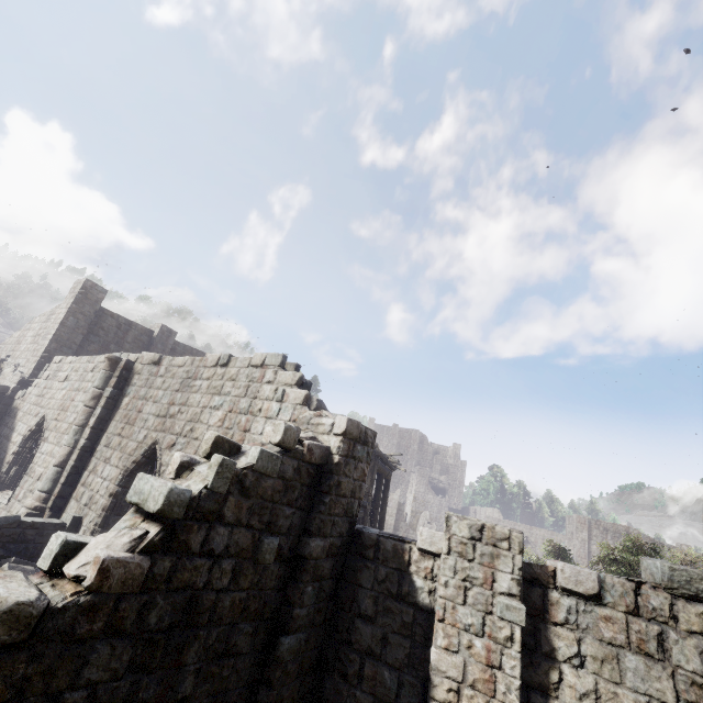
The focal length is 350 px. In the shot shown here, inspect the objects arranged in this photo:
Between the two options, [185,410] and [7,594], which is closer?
[7,594]

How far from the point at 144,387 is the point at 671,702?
13933mm

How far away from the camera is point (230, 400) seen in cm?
933

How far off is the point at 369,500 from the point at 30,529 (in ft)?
44.2

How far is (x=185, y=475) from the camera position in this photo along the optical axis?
4.95 m

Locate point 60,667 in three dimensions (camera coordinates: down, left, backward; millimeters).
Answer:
(3088, 2841, -3438)

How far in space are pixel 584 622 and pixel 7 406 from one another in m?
23.7

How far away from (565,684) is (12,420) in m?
21.8

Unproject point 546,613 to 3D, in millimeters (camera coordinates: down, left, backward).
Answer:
(4306, -3205, -5777)

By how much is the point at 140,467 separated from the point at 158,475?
142 cm

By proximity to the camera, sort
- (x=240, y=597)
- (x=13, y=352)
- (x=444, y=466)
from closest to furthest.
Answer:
(x=240, y=597)
(x=13, y=352)
(x=444, y=466)

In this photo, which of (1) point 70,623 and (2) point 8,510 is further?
(2) point 8,510

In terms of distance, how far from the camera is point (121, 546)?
3.99 m

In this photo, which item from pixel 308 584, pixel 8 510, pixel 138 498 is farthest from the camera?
pixel 8 510

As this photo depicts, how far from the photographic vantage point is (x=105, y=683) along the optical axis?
377cm

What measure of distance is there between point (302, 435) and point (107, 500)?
726cm

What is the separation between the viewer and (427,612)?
6211 mm

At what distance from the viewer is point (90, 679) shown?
12.0 ft

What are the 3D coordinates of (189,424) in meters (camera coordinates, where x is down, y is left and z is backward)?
(2.01, 4.47, -9.70)

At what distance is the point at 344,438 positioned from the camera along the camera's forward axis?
271 inches

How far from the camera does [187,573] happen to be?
4527mm

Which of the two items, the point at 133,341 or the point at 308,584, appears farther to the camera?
the point at 133,341

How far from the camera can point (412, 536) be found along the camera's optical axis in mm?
47000
